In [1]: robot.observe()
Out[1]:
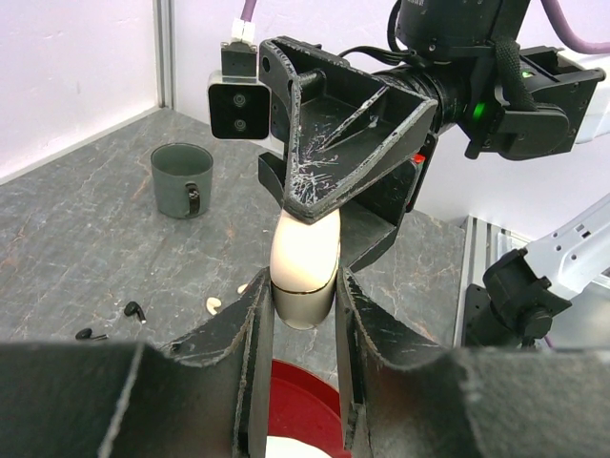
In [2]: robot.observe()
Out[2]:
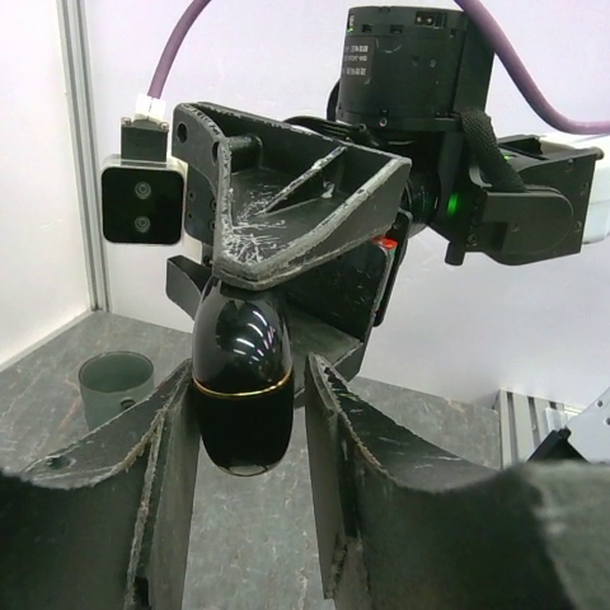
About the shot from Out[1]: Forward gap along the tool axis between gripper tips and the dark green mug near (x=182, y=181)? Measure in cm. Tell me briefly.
Looks like 30.9 cm.
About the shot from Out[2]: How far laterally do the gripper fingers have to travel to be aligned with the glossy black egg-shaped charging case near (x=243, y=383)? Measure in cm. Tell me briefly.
About 0.2 cm left.
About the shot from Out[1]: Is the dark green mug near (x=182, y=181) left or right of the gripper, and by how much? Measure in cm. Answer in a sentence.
That's 17.8 cm left.
